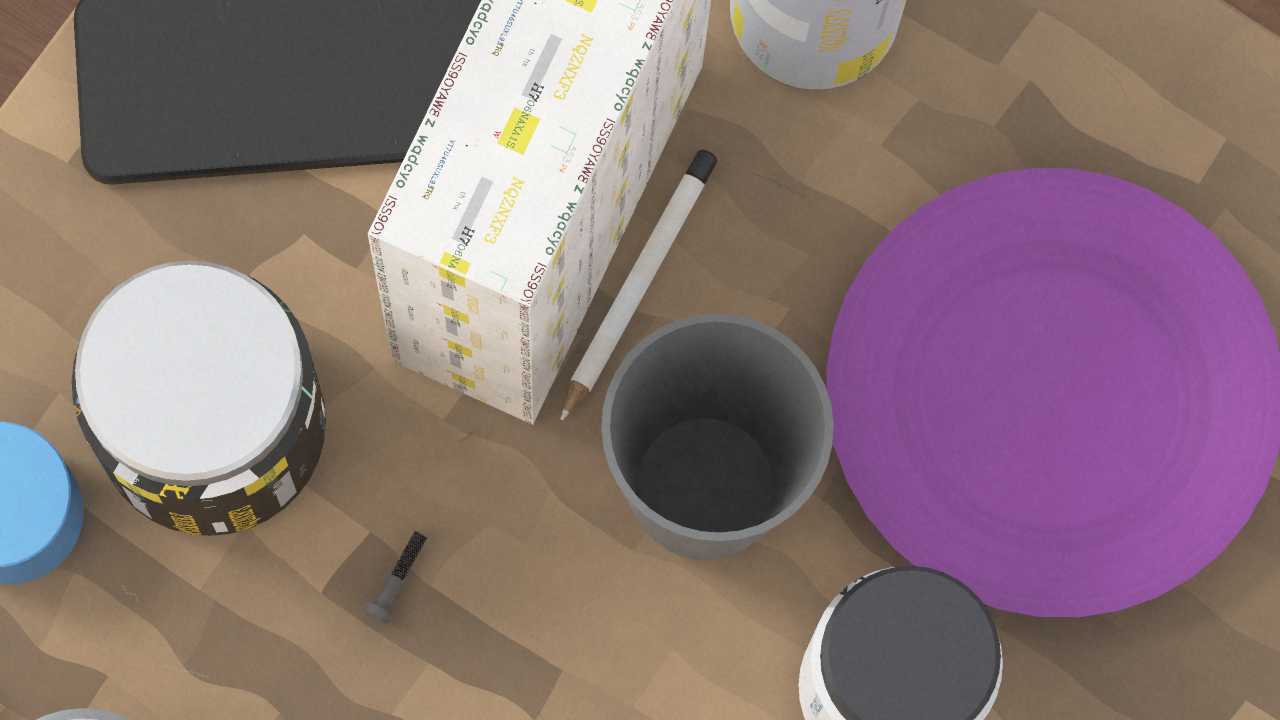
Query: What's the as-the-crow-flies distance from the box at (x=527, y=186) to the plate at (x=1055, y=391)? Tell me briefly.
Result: Just about 0.3 m.
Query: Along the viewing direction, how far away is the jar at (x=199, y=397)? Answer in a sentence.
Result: The depth is 1.3 m.
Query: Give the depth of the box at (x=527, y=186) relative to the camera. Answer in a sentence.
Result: I'd say 1.3 m.
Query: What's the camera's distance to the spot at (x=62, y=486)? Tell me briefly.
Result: Roughly 1.4 m.
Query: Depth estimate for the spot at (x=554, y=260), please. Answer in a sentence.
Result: Its depth is about 1.3 m.
